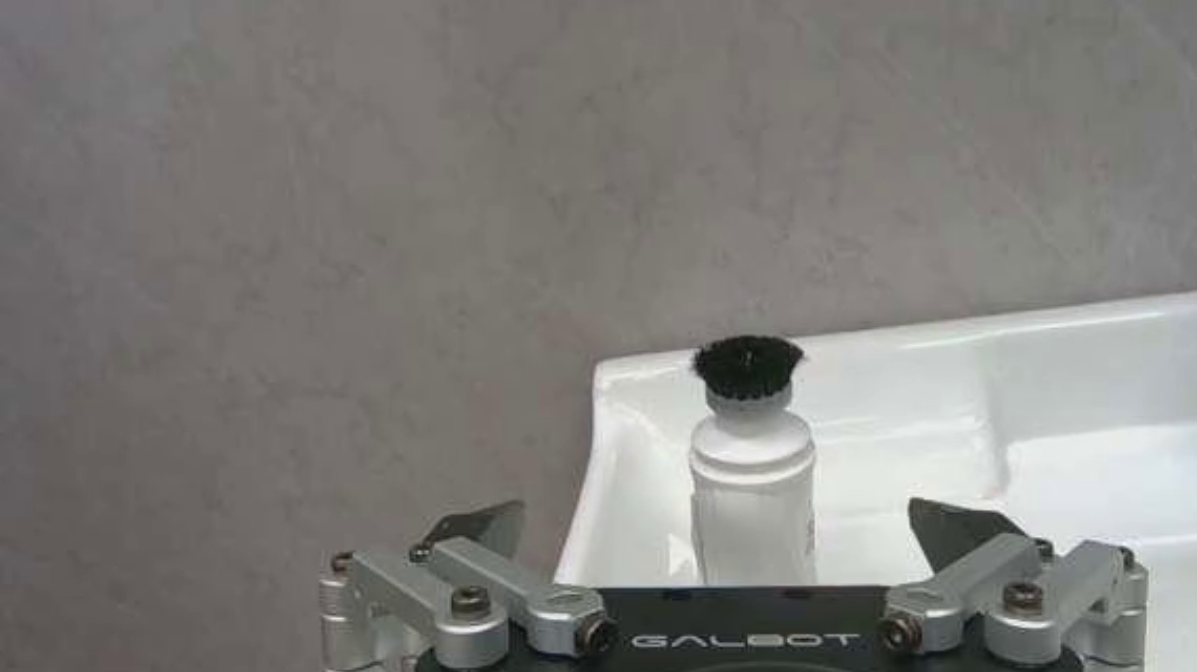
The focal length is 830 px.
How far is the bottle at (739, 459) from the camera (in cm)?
25.0
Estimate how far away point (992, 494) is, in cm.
41.8
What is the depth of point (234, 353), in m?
0.497
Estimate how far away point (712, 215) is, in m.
0.454
